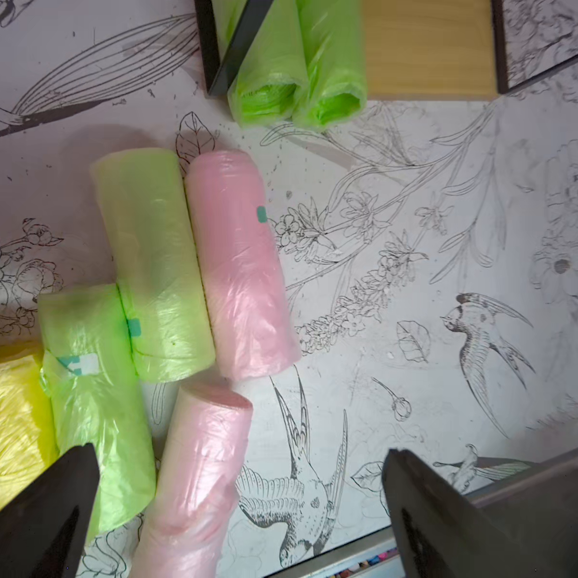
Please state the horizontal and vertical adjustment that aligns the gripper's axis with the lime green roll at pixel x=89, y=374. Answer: left: 84 millimetres, down: 34 millimetres
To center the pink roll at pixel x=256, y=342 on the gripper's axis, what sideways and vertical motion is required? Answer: right: 8 millimetres, down: 39 millimetres
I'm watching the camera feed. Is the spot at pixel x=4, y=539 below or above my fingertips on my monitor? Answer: below
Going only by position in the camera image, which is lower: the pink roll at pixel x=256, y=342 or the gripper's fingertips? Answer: the gripper's fingertips
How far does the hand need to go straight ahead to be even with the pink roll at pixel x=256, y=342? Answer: 109 millimetres
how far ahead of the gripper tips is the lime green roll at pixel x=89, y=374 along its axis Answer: 75 millimetres
